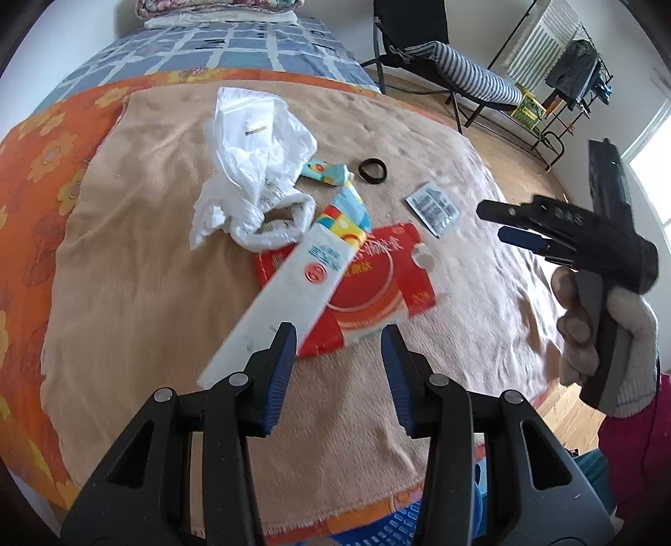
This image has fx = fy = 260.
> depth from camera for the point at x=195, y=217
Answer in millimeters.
About 155mm.
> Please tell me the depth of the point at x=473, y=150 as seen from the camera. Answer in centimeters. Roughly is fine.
About 48cm.
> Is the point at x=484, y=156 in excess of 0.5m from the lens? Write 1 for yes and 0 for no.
1
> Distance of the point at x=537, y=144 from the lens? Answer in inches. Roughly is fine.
About 78in.
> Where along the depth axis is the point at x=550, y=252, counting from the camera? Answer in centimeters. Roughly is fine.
About 20cm.
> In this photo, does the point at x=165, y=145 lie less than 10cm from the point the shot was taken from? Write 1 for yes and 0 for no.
0
